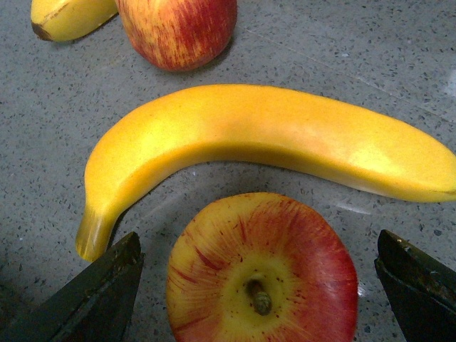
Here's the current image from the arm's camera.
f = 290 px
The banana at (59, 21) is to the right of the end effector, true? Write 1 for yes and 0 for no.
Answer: 0
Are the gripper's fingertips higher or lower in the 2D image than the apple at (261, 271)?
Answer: higher
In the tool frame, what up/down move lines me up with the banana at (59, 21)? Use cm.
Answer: up by 6.4
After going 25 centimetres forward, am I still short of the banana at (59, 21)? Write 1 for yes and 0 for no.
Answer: 0
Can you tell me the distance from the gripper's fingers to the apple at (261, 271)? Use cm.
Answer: 1.9
